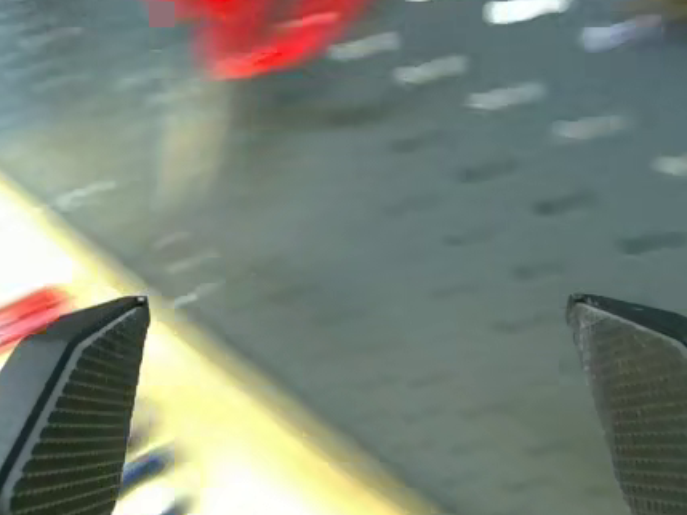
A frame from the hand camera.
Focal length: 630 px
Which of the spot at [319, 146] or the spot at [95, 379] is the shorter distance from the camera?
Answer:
The spot at [95, 379]
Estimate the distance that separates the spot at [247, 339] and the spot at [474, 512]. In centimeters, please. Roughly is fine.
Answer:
14 centimeters
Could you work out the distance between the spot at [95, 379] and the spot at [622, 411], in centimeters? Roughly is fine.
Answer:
7 centimeters
